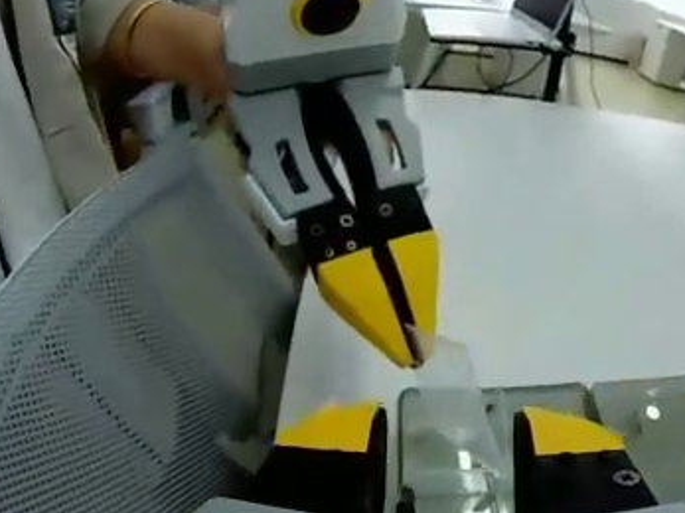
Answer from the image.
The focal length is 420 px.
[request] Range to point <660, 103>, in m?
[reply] 2.794 m.
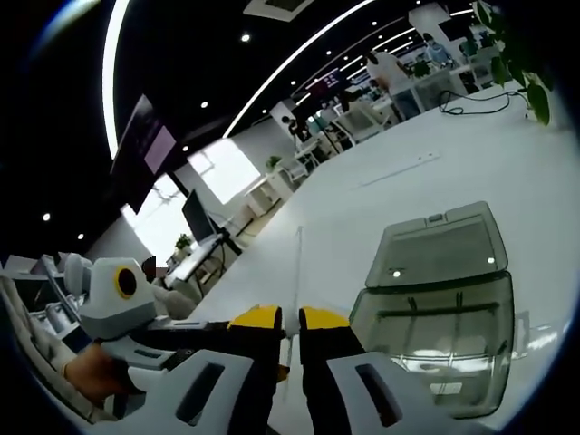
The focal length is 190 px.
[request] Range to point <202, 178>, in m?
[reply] 4.788 m.
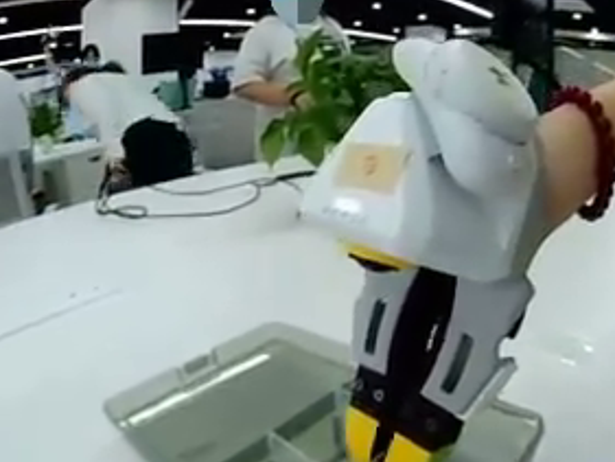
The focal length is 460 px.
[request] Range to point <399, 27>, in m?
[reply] 5.568 m.
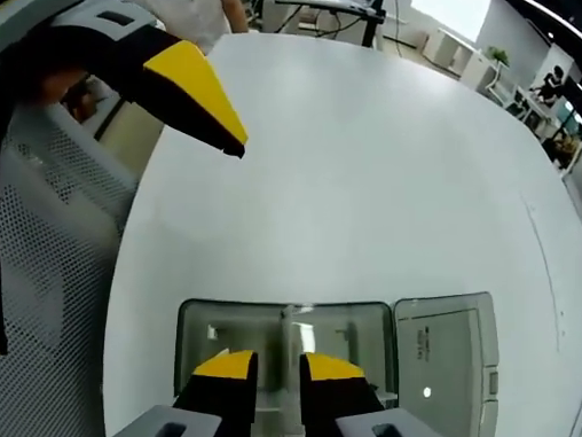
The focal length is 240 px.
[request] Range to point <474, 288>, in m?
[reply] 0.185 m.
